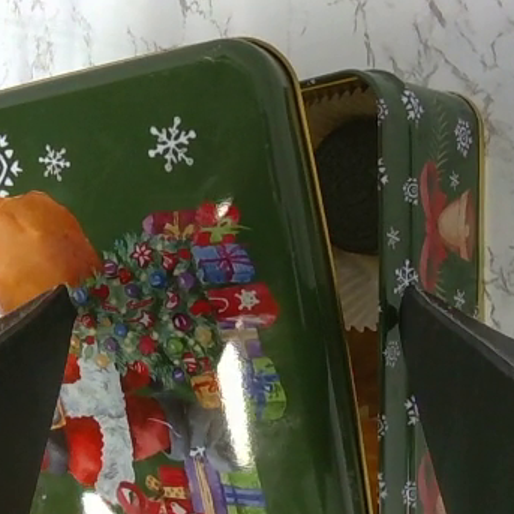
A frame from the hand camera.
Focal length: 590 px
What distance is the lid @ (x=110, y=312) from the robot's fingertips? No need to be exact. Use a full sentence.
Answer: The lid @ (x=110, y=312) lies roughly 3 cm from the fingertips.
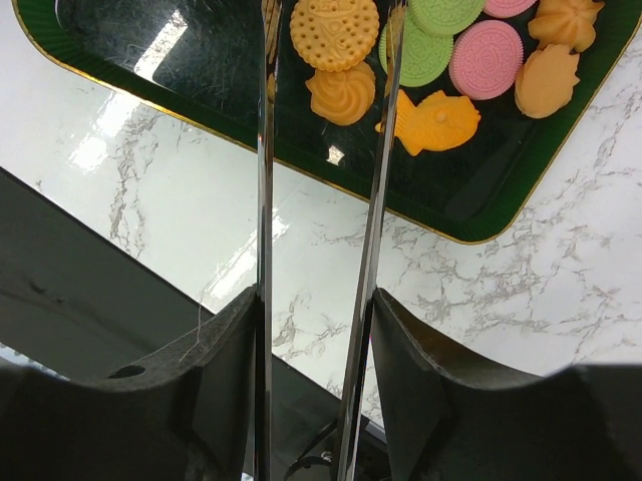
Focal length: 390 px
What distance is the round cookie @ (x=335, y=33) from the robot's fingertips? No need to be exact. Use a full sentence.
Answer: The round cookie @ (x=335, y=33) lies roughly 15 cm from the fingertips.
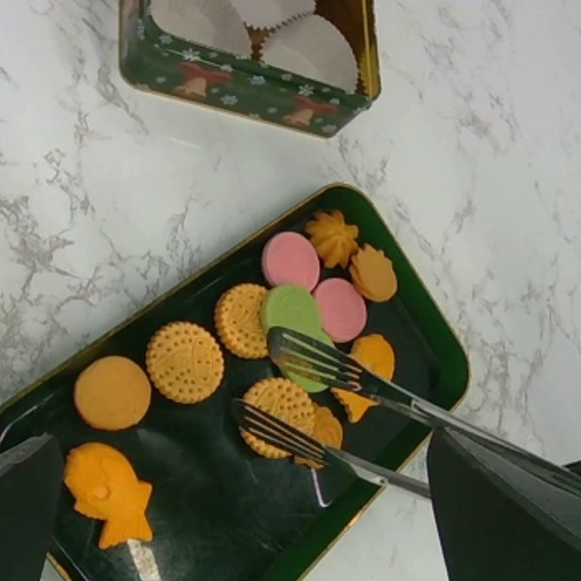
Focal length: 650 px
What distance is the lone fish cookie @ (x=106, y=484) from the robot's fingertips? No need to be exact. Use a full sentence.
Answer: The lone fish cookie @ (x=106, y=484) lies roughly 21 cm from the fingertips.
